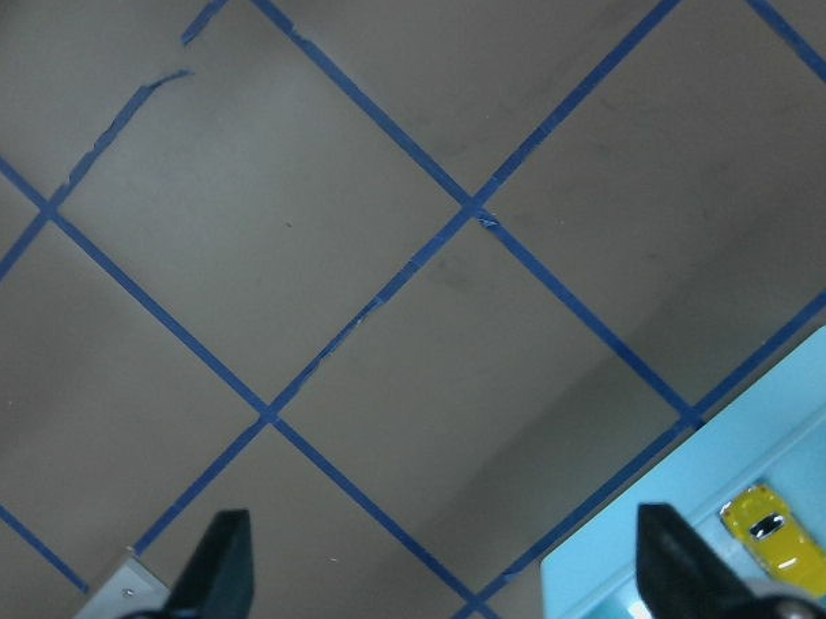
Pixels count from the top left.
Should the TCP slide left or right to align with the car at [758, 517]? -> right
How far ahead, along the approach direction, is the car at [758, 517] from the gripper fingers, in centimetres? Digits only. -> 30.1
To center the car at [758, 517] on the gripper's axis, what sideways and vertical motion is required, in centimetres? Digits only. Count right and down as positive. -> [26.3, 14.1]
